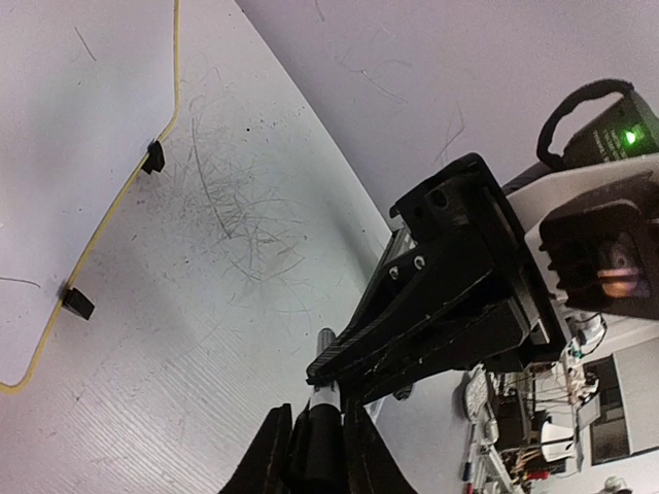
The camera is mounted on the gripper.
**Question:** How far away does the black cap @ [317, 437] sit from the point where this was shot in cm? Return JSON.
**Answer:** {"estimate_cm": 7.4}

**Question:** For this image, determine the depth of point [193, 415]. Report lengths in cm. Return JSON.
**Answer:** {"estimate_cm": 26.9}

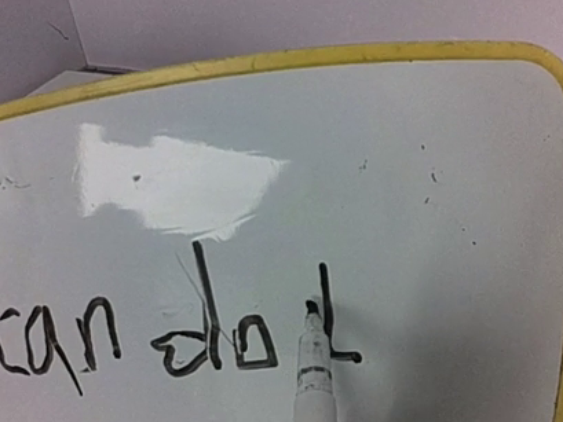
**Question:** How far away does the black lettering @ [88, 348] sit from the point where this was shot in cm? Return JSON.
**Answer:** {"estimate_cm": 14.6}

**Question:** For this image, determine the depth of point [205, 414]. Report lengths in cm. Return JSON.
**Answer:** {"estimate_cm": 14.4}

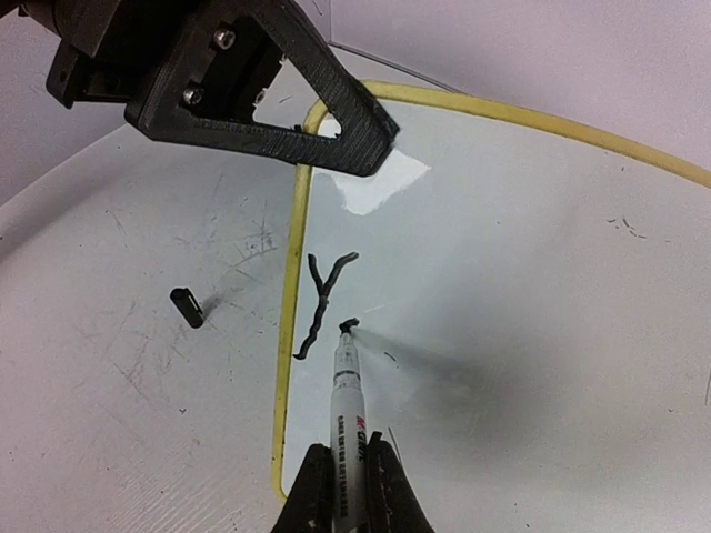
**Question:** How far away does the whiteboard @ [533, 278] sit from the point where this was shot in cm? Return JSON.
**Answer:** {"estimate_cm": 10.9}

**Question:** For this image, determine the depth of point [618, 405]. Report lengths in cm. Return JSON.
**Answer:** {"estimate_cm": 11.2}

